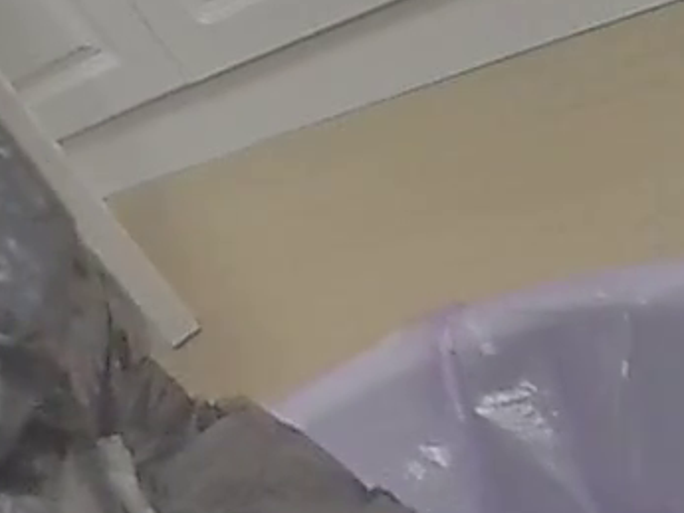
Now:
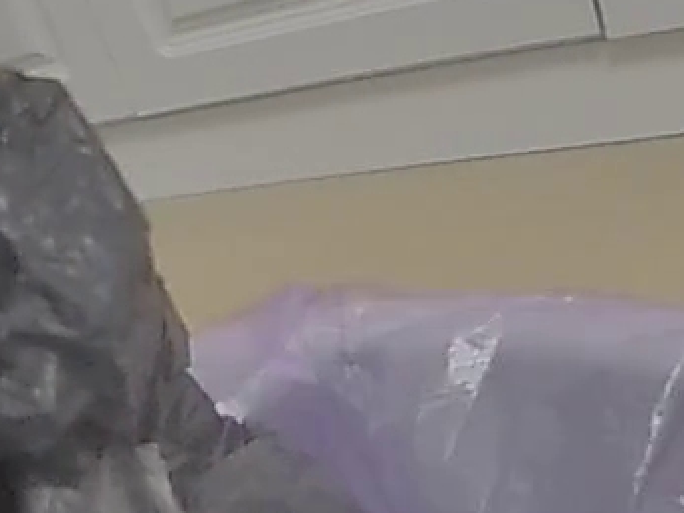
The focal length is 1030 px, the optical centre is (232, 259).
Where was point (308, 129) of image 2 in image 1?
[356, 61]
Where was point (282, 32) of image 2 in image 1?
out of view
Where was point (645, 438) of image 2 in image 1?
out of view
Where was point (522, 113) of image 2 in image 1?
[555, 3]
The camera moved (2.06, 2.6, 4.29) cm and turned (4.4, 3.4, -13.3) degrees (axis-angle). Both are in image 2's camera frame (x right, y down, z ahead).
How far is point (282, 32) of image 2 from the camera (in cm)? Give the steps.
Match in image 1: out of view, so can't triangulate
Depth ~ 78.0 cm
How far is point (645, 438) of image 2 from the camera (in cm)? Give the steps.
Match in image 1: out of view, so can't triangulate
Depth ~ 12.7 cm
